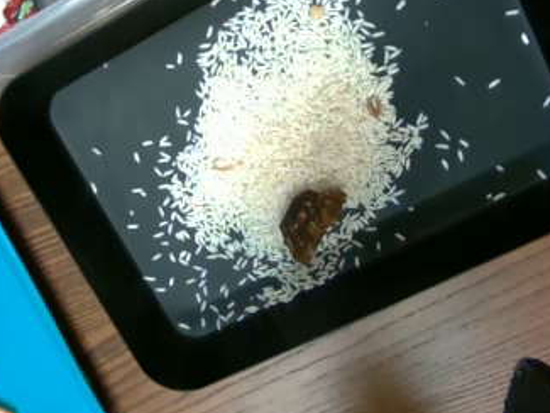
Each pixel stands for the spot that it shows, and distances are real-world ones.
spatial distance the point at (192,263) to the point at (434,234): 13.8 centimeters
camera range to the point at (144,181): 30.7 centimeters
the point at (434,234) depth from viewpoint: 31.2 centimeters
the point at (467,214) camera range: 31.0 centimeters
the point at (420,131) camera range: 29.7 centimeters
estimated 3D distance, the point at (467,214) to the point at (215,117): 14.8 centimeters
